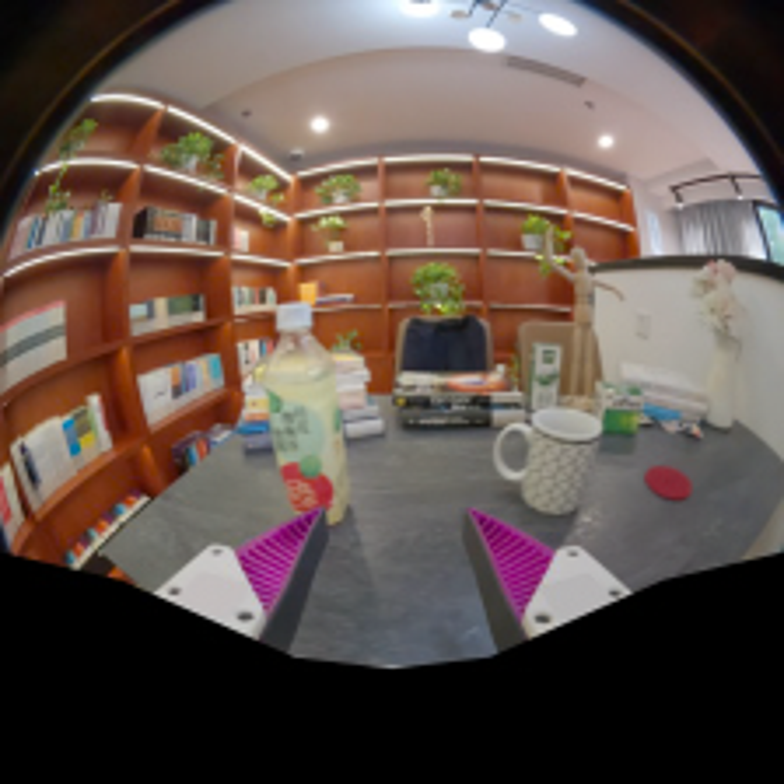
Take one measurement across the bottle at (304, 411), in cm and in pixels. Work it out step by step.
Real span ≈ 6.1 cm
Opposite edges: (269, 417), (338, 407)
Span in pixels = √((338 - 269)² + (417 - 407)²) = 70 px
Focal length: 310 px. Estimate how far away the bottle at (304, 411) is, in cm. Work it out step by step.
Depth = focal length × real span / span in pixels = 310 × 6.1 / 70 = 27.0 cm
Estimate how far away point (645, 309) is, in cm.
81.6
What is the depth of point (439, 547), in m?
0.248
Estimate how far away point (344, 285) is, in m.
2.554
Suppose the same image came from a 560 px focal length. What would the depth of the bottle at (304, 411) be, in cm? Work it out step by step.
Depth = focal length × real span / span in pixels = 560 × 6.1 / 70 = 48.8 cm
